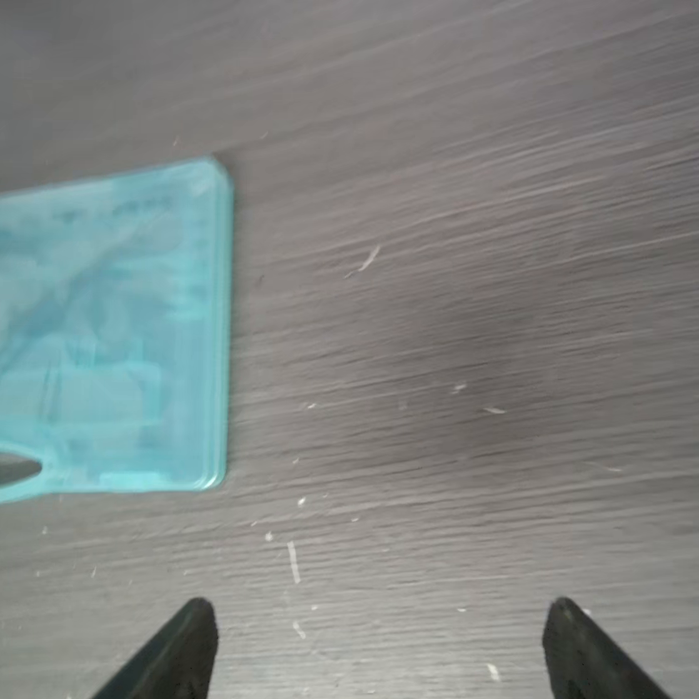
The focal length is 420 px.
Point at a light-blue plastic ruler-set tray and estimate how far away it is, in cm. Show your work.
Position in the image: (22, 326)
Endpoints: (13, 193), (32, 496)
Span in the image = sqrt((32 - 13)^2 + (496 - 193)^2) = 304 px
True span: about 17.6 cm
Depth = focal length * true span / span in the image = 420 * 17.6 / 304 = 24.3 cm
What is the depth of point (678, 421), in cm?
16.7
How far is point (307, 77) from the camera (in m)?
0.23
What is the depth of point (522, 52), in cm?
20.4
